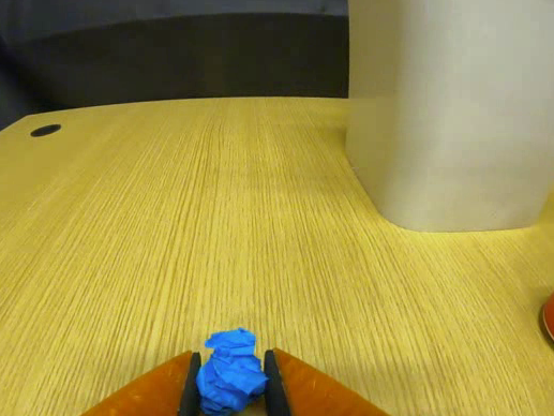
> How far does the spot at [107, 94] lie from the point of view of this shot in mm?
The camera is separated from the spot at [107, 94] by 563 mm.
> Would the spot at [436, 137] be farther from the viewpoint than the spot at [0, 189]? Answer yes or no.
no
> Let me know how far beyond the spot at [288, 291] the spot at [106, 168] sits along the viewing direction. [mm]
The spot at [106, 168] is farther from the camera than the spot at [288, 291] by 132 mm.
